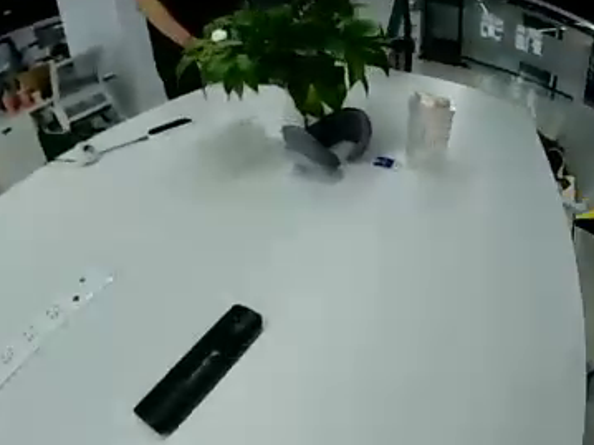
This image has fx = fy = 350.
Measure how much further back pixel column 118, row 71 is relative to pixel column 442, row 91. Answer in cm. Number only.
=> 115.3
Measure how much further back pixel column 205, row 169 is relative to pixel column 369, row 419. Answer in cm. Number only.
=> 37.3
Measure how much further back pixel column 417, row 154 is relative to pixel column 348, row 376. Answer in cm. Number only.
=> 32.4
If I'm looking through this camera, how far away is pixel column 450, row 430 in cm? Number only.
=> 24.2
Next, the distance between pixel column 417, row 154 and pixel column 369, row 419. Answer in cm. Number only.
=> 48.7
